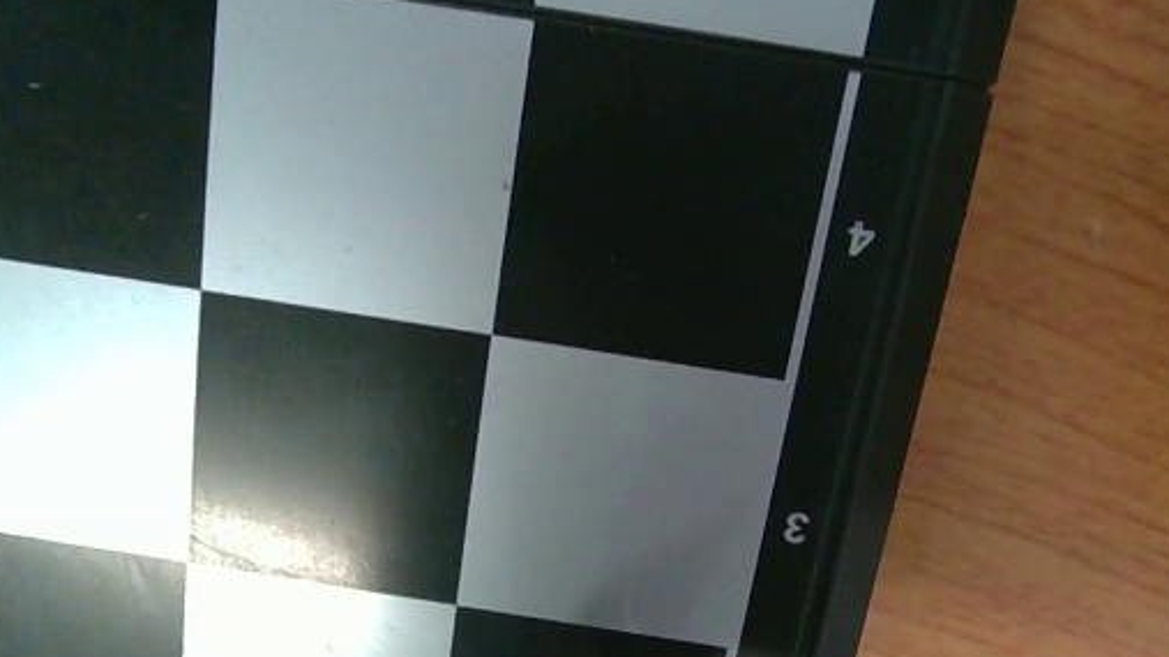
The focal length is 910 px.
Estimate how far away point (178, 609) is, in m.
0.105
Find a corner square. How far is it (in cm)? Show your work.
Location: (674, 155)
Edges: (643, 355), (692, 40)
Size in the image = √((692 - 643)² + (355 - 40)²) = 319 px
Real size ≈ 3.2 cm
Depth = focal length · real size / size in the image = 910 · 3.2 / 319 = 9.1 cm
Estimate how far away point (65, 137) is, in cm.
9.3
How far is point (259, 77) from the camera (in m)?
0.091
